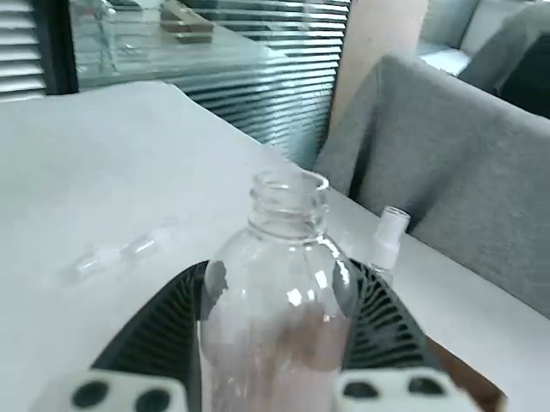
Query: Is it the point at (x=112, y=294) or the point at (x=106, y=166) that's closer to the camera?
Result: point at (x=112, y=294)
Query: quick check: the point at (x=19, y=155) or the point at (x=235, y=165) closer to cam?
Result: point at (x=19, y=155)
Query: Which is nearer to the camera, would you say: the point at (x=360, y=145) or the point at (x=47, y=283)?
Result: point at (x=47, y=283)
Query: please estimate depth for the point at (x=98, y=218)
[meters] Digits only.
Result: 0.412
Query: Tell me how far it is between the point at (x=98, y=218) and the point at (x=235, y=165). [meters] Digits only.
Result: 0.205
